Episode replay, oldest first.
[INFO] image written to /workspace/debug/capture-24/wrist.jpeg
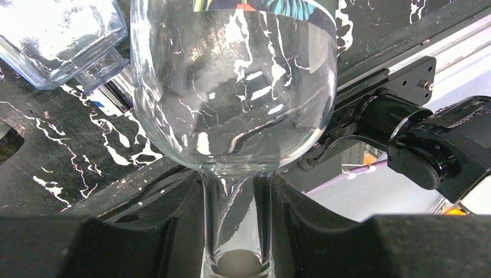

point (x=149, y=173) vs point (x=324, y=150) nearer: Point (x=149, y=173)
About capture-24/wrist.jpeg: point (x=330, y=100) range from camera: 104 millimeters
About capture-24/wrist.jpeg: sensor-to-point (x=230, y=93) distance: 84 millimeters
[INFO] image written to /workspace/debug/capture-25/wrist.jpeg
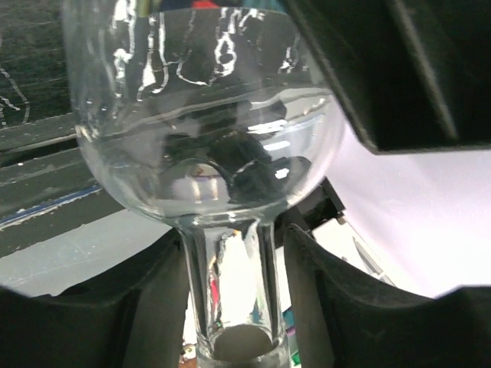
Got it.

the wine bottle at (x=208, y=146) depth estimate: 85 millimeters
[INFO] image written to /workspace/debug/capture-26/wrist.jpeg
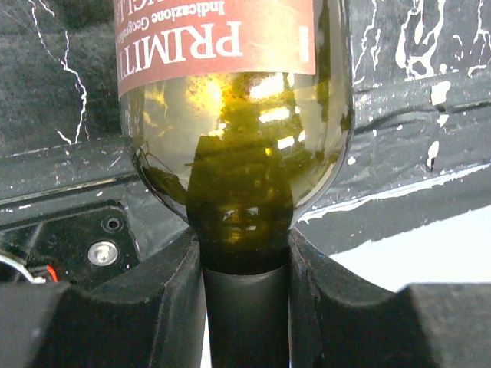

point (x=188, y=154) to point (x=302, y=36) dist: 43 millimeters
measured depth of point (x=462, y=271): 407 millimeters
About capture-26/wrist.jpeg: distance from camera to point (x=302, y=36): 85 millimeters
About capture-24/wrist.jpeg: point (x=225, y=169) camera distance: 98 millimeters
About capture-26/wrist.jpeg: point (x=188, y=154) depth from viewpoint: 91 millimeters
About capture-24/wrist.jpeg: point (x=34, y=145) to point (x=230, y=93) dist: 207 millimeters
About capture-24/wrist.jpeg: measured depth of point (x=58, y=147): 212 millimeters
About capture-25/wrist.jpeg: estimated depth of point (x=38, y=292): 405 millimeters
